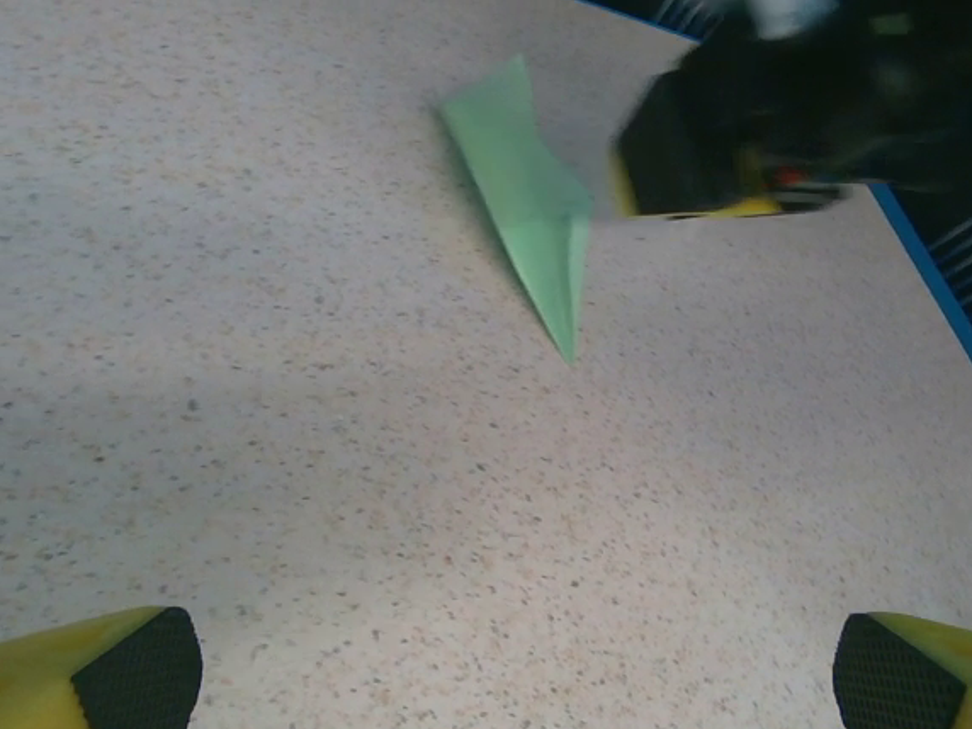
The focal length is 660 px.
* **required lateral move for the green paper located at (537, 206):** right
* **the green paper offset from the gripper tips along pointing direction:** 36.3 cm
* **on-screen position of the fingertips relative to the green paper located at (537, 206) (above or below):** below
